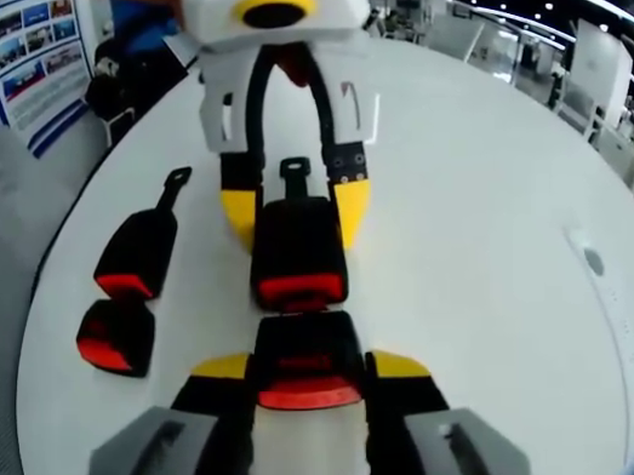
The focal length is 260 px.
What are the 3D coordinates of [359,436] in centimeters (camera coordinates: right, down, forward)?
(2.3, 9.8, 9.6)

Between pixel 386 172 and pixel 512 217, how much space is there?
0.434 feet

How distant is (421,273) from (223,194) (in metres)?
0.134

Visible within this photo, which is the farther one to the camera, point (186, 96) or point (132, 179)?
point (186, 96)

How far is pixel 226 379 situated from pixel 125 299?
100mm

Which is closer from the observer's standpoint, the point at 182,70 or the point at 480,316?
the point at 480,316

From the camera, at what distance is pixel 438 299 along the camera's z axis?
14.4 cm

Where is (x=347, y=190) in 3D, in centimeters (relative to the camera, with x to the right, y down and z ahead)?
(1.8, -2.7, 14.6)

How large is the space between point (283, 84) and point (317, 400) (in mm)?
509

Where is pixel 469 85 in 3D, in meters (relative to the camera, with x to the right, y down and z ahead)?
(0.420, -0.411, 0.510)

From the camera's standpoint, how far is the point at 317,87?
0.122 m

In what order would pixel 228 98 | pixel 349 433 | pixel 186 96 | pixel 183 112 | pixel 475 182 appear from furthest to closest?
1. pixel 186 96
2. pixel 183 112
3. pixel 475 182
4. pixel 228 98
5. pixel 349 433

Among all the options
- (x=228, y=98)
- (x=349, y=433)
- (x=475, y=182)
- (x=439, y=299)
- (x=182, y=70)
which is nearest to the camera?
(x=349, y=433)

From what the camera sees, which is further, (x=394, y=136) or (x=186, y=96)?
(x=186, y=96)

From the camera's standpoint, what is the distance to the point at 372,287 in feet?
0.499

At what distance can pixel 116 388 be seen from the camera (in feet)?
0.337

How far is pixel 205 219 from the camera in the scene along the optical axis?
19.5 cm

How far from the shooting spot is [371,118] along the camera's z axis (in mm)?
129

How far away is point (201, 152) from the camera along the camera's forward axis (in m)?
0.271

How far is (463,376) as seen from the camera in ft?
0.365

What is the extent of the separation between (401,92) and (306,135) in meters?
0.253

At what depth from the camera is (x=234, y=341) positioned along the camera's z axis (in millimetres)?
131

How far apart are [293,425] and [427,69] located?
32.62 inches
